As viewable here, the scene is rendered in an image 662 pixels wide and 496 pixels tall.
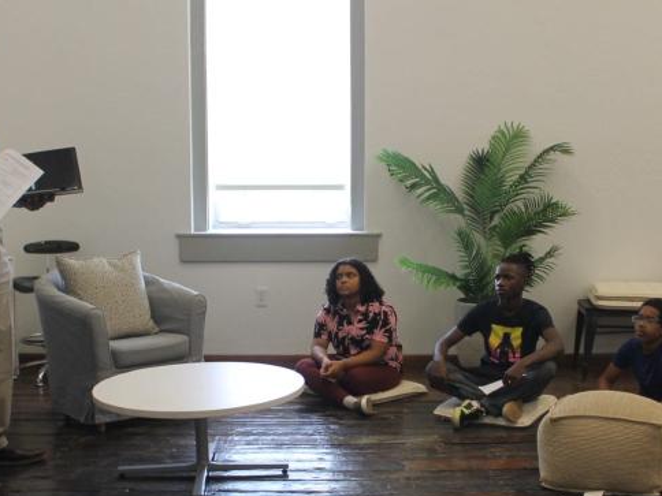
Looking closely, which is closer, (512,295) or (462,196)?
(512,295)

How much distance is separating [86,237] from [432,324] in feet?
7.21

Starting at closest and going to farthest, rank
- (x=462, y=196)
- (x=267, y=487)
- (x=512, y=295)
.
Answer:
(x=267, y=487), (x=512, y=295), (x=462, y=196)

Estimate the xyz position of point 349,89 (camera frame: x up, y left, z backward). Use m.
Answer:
(0.97, -0.12, -6.80)

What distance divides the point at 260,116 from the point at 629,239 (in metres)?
2.42

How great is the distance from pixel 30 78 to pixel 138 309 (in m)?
1.87

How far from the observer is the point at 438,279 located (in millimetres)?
6353

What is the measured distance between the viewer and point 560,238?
6.70m

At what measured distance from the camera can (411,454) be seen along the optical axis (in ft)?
15.8

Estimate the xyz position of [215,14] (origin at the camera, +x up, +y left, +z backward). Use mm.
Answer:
(1425, 700, -6844)

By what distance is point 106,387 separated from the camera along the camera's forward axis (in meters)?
4.33

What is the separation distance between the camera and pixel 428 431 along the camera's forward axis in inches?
205

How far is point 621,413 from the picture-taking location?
4153 millimetres

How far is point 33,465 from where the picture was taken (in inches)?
186

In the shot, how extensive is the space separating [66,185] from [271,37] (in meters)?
1.97

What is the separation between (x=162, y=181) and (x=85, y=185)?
1.56 feet

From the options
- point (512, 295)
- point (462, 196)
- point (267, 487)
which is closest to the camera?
point (267, 487)

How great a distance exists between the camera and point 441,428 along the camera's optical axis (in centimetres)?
526

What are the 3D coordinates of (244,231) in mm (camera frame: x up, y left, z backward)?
(99, 536, -6855)

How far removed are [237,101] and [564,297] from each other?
7.78 feet

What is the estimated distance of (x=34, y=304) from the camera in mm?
6947

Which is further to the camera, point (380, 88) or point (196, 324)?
point (380, 88)

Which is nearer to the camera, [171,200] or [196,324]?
[196,324]
